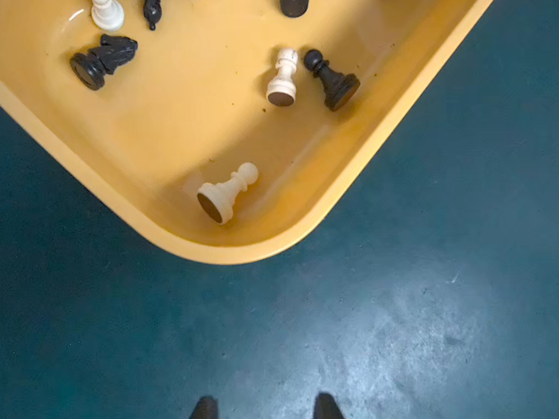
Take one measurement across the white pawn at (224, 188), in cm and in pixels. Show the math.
Physical span ≈ 2.9 cm
Edges: (208, 214), (240, 165)
Span in pixels = √((240 − 208)² + (214 − 165)²) = 59 px
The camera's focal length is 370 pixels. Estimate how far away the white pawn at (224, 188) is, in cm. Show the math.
Distance = focal length × physical span / span in pixels = 370 × 2.9 / 59 = 18.2 cm
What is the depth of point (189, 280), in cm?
19.0
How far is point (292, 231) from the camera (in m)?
0.134
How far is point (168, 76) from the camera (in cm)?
19.4
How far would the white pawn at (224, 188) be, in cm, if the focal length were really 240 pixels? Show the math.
Distance = focal length × physical span / span in pixels = 240 × 2.9 / 59 = 11.8 cm
